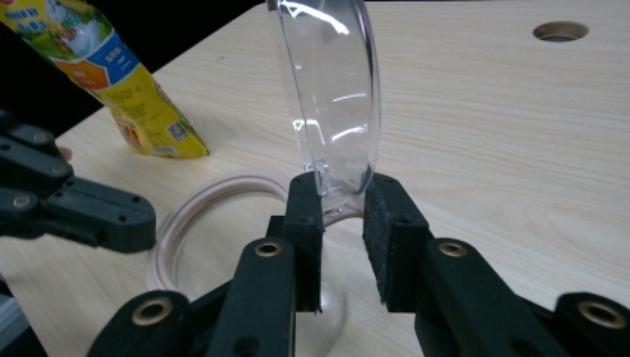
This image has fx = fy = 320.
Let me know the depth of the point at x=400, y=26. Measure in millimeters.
Its depth is about 455 millimeters.
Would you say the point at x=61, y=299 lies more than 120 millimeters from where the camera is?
Yes.
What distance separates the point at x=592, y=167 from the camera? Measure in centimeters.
23.2 centimeters.
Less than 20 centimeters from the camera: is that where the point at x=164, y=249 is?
Yes.
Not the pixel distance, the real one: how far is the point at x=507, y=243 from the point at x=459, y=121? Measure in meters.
About 0.129 meters apart.
